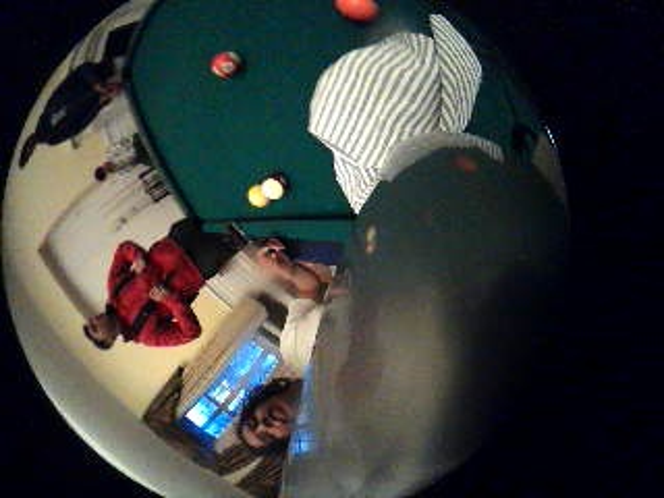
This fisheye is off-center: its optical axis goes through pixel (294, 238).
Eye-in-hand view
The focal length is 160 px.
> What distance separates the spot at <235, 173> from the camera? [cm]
43 cm
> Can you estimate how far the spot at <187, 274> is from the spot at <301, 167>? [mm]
938 mm
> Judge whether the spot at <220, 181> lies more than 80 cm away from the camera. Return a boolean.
false
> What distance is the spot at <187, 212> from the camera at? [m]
0.78 m
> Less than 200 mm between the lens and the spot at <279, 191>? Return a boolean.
false
